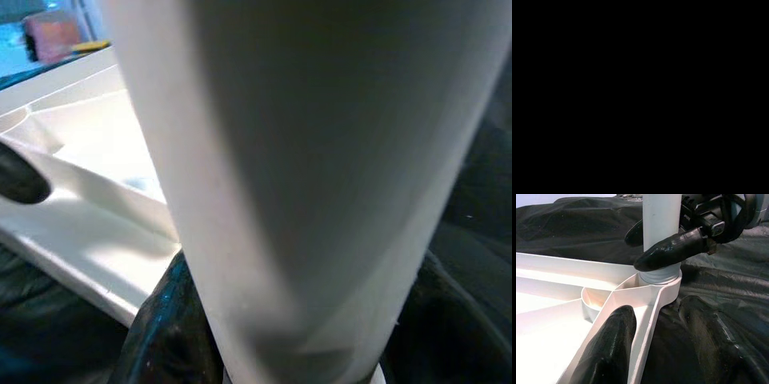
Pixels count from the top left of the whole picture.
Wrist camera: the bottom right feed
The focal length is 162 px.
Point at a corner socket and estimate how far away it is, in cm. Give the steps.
Position in the image: (660, 279)
Opposite edges: (641, 279), (679, 271)
Apparent size = √((679 − 641)² + (279 − 271)²) = 39 px
Real size ≈ 4.6 cm
Depth = focal length × real size / apparent size = 162 × 4.6 / 39 = 19.1 cm
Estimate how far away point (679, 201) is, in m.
0.154
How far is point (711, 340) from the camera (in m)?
0.066
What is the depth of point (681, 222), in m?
0.187
